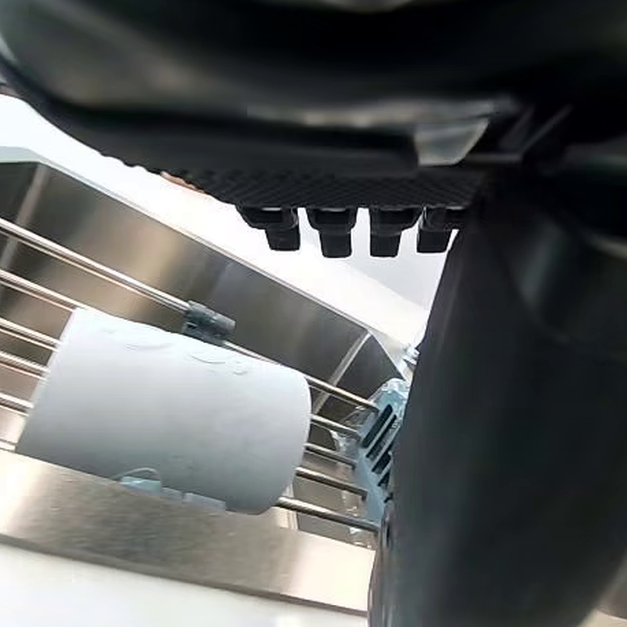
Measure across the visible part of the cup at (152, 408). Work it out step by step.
Physical size ≈ 10.1 cm
Edge pixels: (44, 378), (302, 450)
Size in pixels = √((302 − 44)² + (450 − 378)²) = 268 px
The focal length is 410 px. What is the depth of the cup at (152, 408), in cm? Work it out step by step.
Distance = focal length × physical size / size in pixels = 410 × 10.1 / 268 = 15.5 cm
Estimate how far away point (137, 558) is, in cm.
11.6
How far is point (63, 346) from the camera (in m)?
0.152
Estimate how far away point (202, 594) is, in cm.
11.8
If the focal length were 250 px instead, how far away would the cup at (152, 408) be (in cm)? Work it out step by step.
Distance = focal length × physical size / size in pixels = 250 × 10.1 / 268 = 9.4 cm
